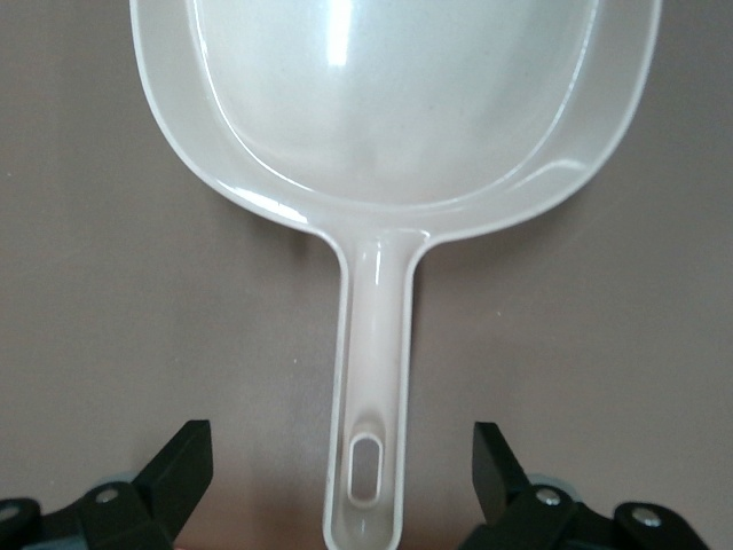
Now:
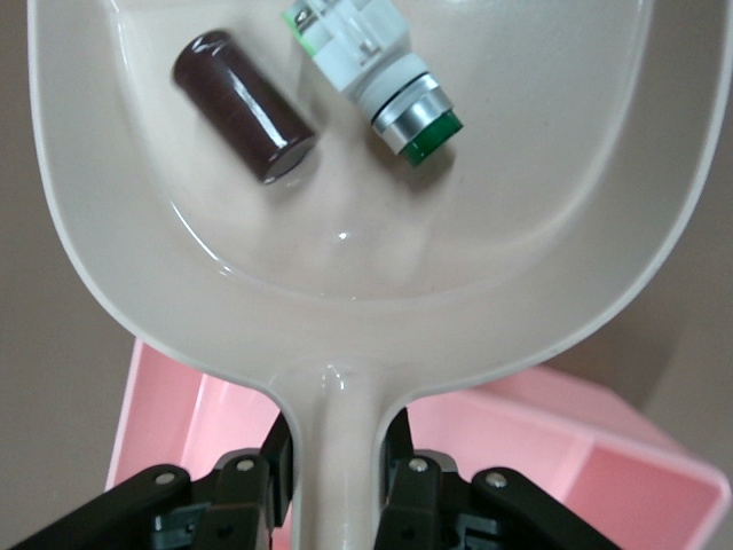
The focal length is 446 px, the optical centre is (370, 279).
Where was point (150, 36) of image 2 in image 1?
out of view
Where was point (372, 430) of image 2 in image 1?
moved
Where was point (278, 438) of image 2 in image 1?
on the gripper
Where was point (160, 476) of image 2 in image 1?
on the gripper
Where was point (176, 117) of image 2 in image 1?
out of view
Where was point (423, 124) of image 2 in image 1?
out of view
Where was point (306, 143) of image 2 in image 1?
out of view
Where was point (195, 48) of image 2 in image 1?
out of view
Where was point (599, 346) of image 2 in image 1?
out of view
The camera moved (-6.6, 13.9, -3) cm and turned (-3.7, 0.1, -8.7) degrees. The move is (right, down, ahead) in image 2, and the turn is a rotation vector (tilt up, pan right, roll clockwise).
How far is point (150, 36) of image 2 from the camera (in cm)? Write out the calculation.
Same point in image 1: out of view, so can't triangulate
Depth ≈ 17.0 cm
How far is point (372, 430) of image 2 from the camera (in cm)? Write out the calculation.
Same point in image 1: it moved, so can't triangulate
Depth ≈ 13.4 cm
